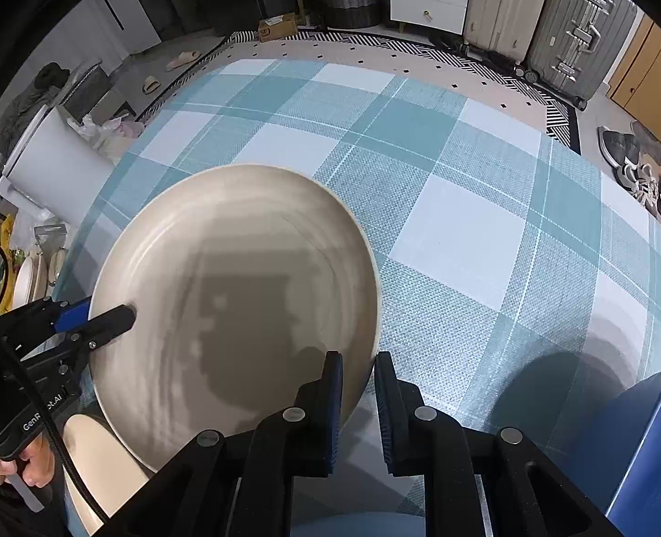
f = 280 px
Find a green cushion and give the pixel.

I can't answer that: there isn't a green cushion in the photo.

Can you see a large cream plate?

yep

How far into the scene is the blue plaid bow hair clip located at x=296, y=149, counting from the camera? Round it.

I can't answer that: there isn't a blue plaid bow hair clip in the photo.

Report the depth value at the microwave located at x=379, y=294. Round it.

The camera can't see the microwave from here.

